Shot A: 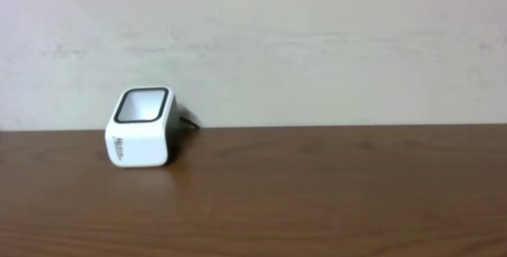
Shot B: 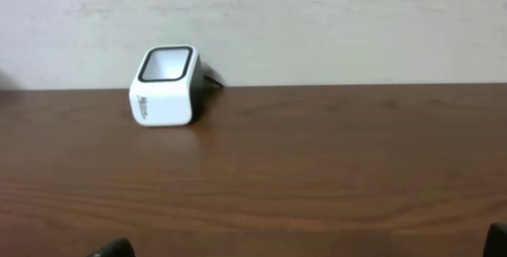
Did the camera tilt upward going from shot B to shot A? yes
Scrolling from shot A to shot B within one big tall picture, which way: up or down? down
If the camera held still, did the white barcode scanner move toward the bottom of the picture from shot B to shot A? yes
